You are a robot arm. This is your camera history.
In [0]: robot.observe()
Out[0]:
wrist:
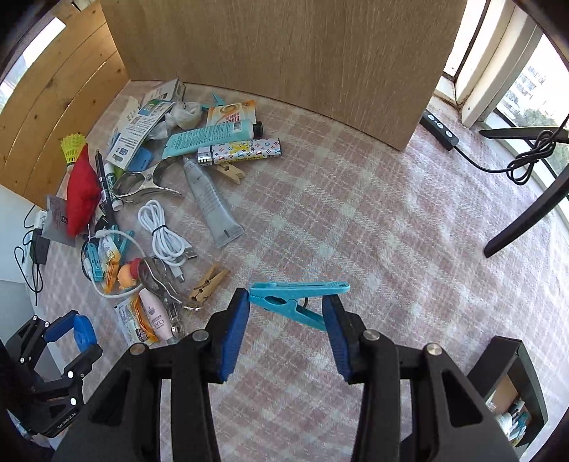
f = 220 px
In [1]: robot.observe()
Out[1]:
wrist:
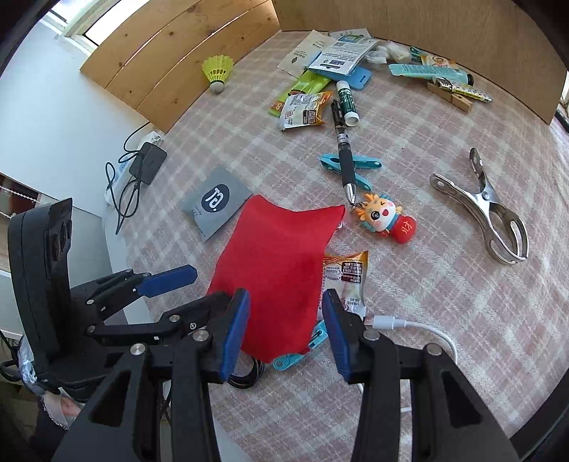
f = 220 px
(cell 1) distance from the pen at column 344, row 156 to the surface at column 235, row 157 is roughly 13.9 cm
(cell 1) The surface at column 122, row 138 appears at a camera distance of 35.1 cm.
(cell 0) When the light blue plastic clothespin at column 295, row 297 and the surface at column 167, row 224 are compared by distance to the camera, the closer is the light blue plastic clothespin at column 295, row 297.
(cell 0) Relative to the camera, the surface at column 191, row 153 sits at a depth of 23.8 cm.
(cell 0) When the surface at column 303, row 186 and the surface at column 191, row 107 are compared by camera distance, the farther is the surface at column 191, row 107.
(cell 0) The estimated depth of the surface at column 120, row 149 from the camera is 23.4 cm.
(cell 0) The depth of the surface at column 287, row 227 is 21.0 cm.
